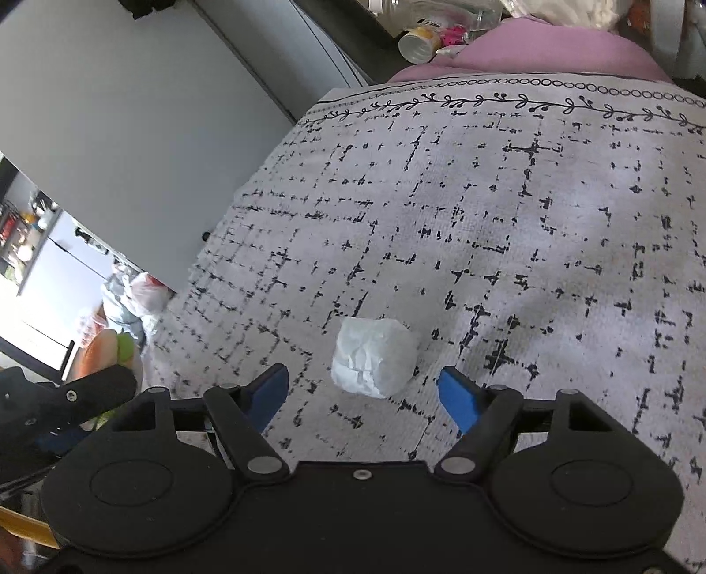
Question: between point [275, 69] and point [586, 200] which is further from camera
Answer: point [275, 69]

Question: How far off is point [362, 59] from whoever took this picture? Measure in cm.
Answer: 42.9 cm

Question: How long would a straight line from point [113, 374] to point [359, 409] be? Measure in cm.
Answer: 13.4 cm

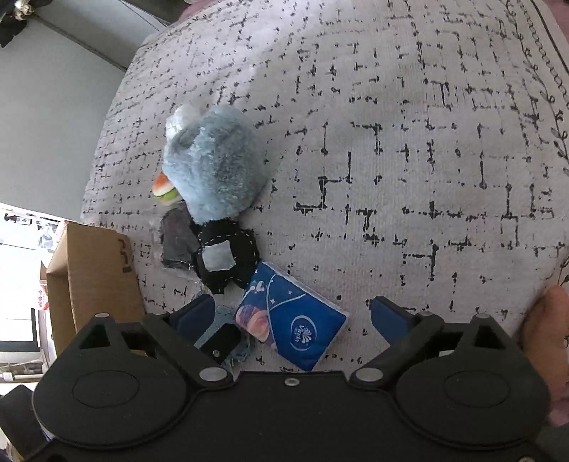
Question: How far off is point [229, 201] from whoever took this picture? Measure in cm.
Answer: 18.2 cm

Question: How long would a straight line from point [288, 142] to point [395, 63] be? Measure in cm.
Answer: 11.8 cm

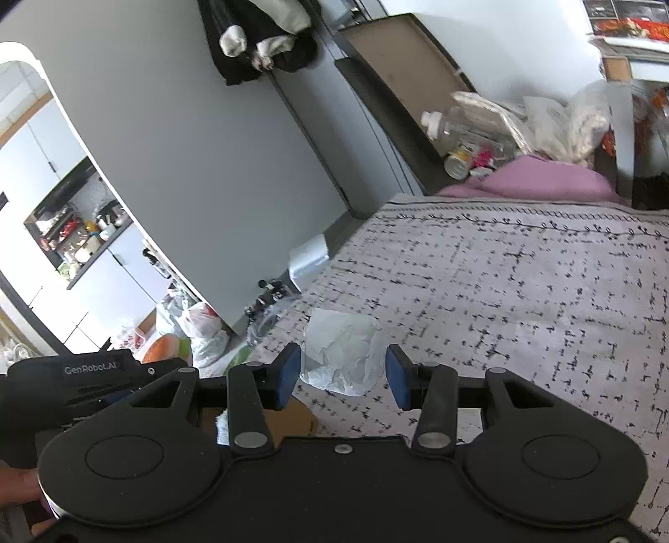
Question: How far off is point [126, 137] from whoever took this picture? Measure in cm.
Answer: 95.8 cm

Question: How long would a straight line from point [365, 273] to point [278, 136] be? Measure in cm.
Answer: 116.2 cm

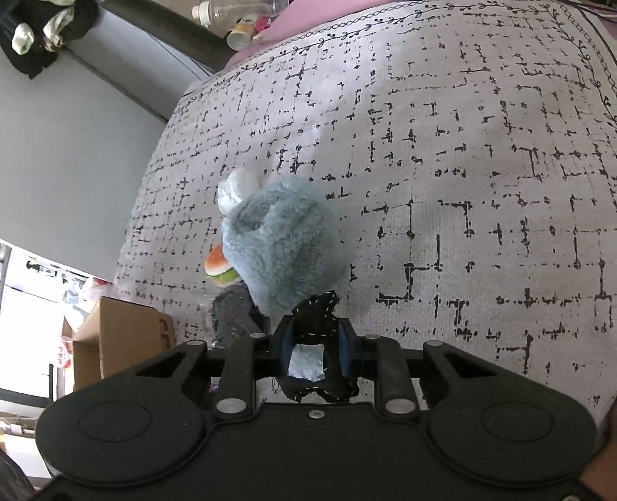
Question: How far off is point [147, 106] from whoever took this picture? Measure in cm.
Answer: 120.3 cm

Question: How long would a straight line from point [248, 41] to point [382, 405] be? Measure in cm.
Answer: 72.0 cm

